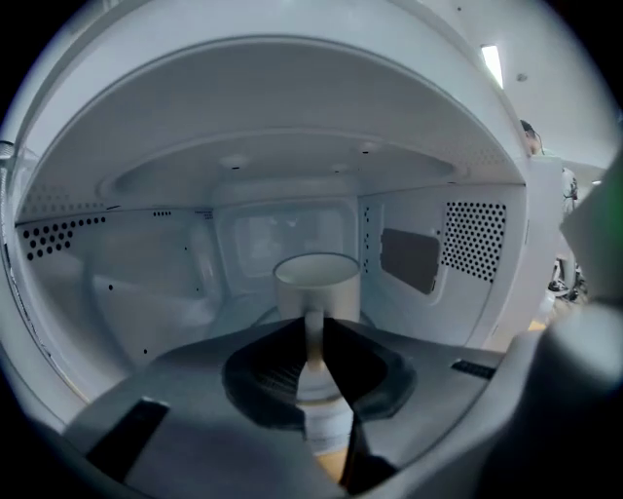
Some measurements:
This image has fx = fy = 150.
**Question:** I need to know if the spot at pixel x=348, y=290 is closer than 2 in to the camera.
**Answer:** No

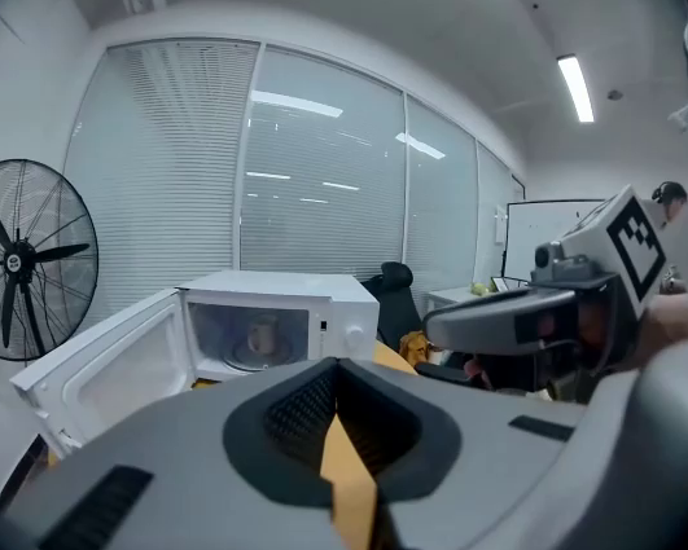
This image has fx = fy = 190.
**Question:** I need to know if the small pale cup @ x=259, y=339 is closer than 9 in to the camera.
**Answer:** No

